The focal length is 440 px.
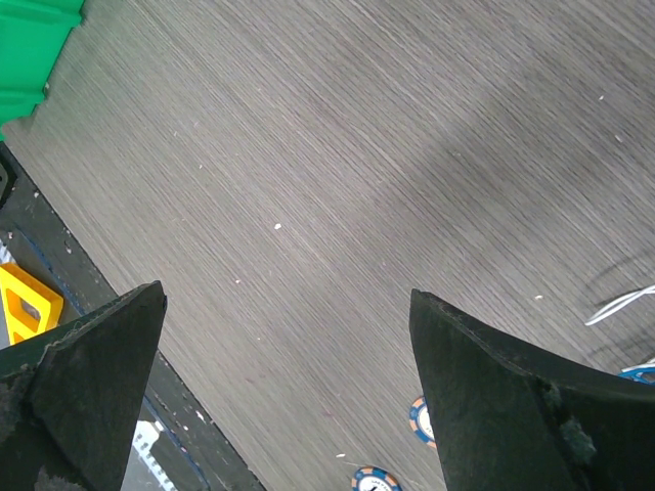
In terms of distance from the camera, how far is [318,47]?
28.0cm

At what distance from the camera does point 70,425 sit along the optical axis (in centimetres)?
8.5

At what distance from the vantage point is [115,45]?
350 mm

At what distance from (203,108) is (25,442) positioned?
0.966 feet

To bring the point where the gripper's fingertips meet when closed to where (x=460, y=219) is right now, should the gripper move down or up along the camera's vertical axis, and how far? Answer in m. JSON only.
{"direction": "up", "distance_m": 0.033}

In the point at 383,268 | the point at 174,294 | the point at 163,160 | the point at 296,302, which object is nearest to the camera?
the point at 383,268

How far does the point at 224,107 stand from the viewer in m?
0.319

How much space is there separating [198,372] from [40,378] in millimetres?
341

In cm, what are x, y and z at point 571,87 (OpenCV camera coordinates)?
(12.2, -8.0, 23.2)

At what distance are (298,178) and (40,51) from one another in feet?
0.862

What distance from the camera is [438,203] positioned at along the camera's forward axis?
0.893 feet

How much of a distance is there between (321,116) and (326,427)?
23.4 cm

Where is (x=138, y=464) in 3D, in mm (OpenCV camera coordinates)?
(-208, 241, 467)

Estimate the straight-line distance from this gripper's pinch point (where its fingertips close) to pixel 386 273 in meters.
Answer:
0.157

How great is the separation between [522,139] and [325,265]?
0.475ft

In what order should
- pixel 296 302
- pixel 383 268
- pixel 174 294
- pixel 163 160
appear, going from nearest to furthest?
pixel 383 268 < pixel 296 302 < pixel 163 160 < pixel 174 294

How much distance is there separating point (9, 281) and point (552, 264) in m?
0.521

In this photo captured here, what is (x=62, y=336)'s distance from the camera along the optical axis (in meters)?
0.092

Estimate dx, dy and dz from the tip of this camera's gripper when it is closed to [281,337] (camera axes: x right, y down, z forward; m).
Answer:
(-0.021, 0.055, 0.197)

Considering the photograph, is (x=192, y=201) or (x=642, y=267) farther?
(x=192, y=201)

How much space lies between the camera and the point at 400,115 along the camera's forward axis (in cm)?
26.9

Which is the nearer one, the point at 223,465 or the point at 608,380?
the point at 608,380

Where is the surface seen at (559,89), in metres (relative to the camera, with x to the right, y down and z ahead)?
(0.117, -0.079, 0.234)

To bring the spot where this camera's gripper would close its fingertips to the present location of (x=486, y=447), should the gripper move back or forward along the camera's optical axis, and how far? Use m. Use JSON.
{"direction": "back", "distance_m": 0.055}

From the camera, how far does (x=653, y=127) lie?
0.222 meters

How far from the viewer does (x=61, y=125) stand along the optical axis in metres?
0.399

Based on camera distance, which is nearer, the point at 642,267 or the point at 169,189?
the point at 642,267
